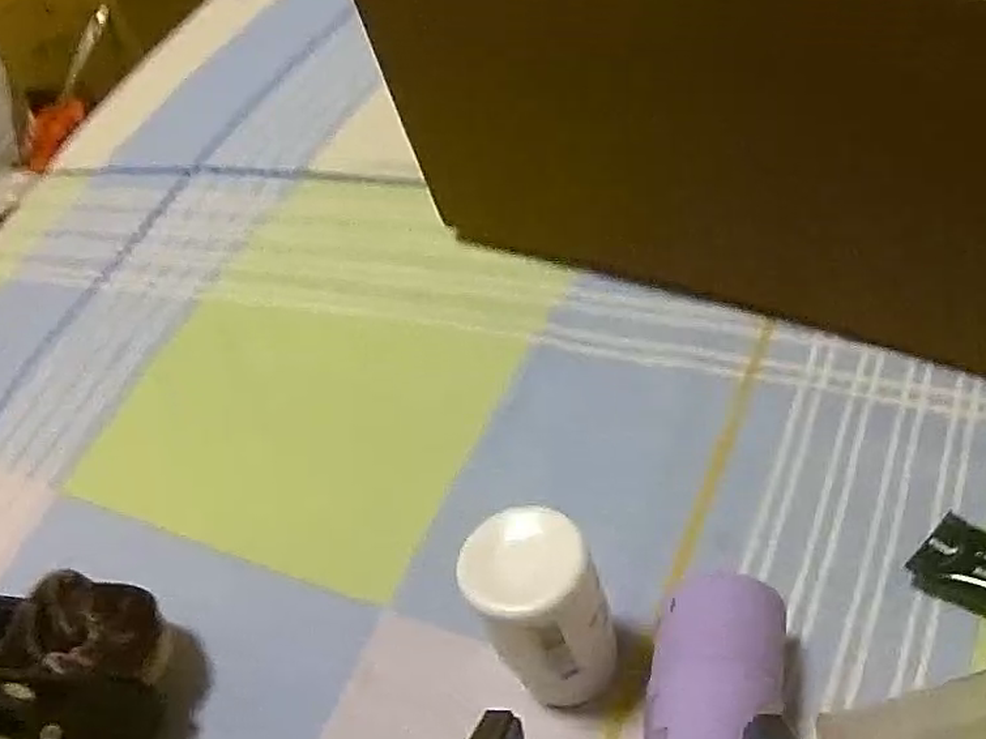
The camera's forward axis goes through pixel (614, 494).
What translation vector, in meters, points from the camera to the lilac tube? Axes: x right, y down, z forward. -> (0.016, 0.042, 0.187)
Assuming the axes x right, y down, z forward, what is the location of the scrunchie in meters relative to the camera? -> (-0.136, 0.031, 0.220)
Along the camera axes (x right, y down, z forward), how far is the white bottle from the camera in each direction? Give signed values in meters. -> (-0.017, 0.020, 0.192)
